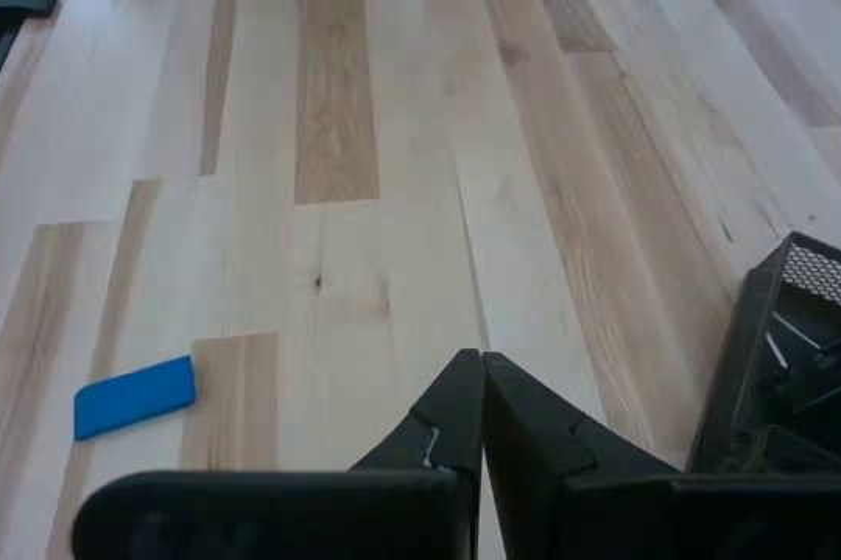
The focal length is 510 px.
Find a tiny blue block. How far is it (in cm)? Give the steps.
Pixel: (153, 391)
Endpoints: (76, 415), (193, 378)
Size in pixels = √((193 - 76)² + (415 - 378)²) = 123 px
Real size ≈ 4.8 cm
Distance = focal length · real size / size in pixels = 510 · 4.8 / 123 = 19.9 cm
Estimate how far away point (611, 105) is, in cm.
31.6
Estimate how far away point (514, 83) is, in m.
0.33
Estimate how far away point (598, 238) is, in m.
0.26
